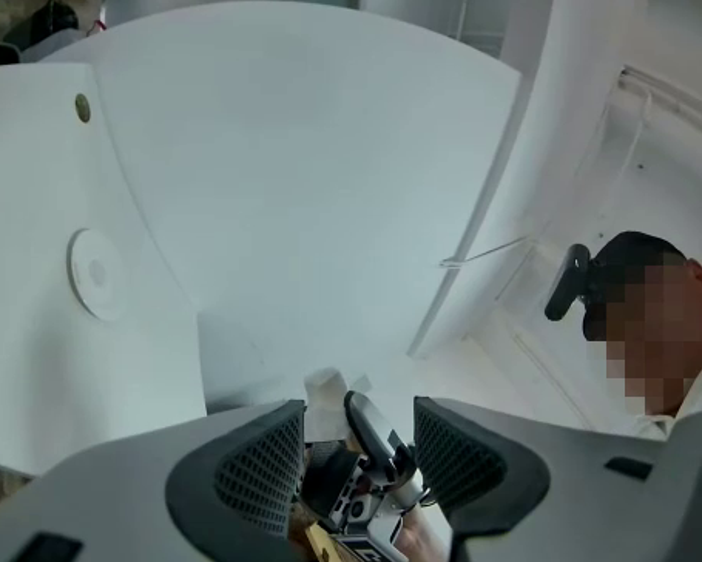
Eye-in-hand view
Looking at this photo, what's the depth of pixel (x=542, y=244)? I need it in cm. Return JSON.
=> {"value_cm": 172.5}
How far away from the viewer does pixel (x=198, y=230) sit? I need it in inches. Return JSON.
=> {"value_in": 24.0}
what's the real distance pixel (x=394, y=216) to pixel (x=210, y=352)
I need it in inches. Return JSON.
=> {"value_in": 40.0}
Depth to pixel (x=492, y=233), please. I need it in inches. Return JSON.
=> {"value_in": 51.7}
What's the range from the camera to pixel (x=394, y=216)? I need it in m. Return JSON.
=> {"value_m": 0.931}
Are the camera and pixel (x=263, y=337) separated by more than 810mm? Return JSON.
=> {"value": true}
